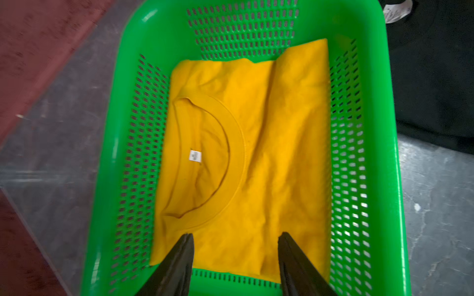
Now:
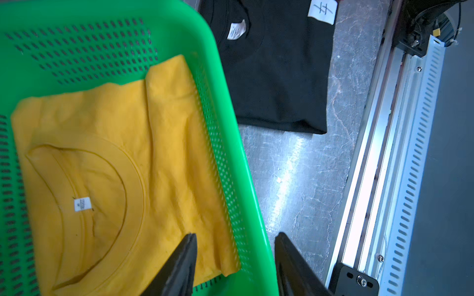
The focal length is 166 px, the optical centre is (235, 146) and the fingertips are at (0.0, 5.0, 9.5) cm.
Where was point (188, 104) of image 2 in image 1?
[318, 94]
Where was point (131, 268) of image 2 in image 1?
[215, 228]
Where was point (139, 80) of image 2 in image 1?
[269, 61]
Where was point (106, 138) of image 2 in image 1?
[228, 108]
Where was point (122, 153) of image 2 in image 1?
[236, 125]
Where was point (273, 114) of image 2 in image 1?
[432, 121]
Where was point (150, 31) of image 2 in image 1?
[298, 12]
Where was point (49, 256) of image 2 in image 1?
[164, 187]
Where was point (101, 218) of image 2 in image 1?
[205, 174]
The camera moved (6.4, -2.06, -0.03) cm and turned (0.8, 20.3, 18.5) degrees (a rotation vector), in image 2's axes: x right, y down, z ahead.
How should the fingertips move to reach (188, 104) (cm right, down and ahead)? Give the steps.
Match in image 1: (318, 94)
Lens distortion: small
Corrected for the turn = (318, 94) rotated by (-0.8, -20.3, -18.5) degrees = (236, 88)
Parallax in x = 236 − 188 = 48 px
Pixels from centre = 236 − 235 = 1 px
Depth = (focal length × move right − pixels from centre × move ahead) ÷ parallax = (166 × 6.4 − 1 × (-0.03)) ÷ 48 = (1062.4 − (-0.03)) ÷ 48 = 1062.43 ÷ 48 = 22.1 cm
Right of the camera ≈ -6.2 cm
Down from the camera ≈ -5.2 cm
From the fingertips = (right, down, depth) − fingertips = (-6.2, -5.2, 22.1) − (0.0, 5.0, 9.5) = (-6.2, -10.2, 12.6) cm
Between the fingers? no
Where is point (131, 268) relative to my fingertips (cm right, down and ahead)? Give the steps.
Match in image 1: (215, 228)
Lens distortion: small
Corrected for the turn = (215, 228) rotated by (-0.8, -20.3, -18.5) degrees = (182, 250)
Parallax in x = 182 − 131 = 51 px
Pixels from centre = 182 − 235 = -53 px
Depth = (focal length × move right − pixels from centre × move ahead) ÷ parallax = (166 × 6.4 − (-53) × (-0.03)) ÷ 51 = (1062.4 − 1.59) ÷ 51 = 1060.81 ÷ 51 = 20.8 cm
Right of the camera ≈ -13.0 cm
Down from the camera ≈ 14.3 cm
From the fingertips = (right, down, depth) − fingertips = (-13.0, 14.3, 20.8) − (0.0, 5.0, 9.5) = (-13.0, 9.3, 11.3) cm
Between the fingers? no
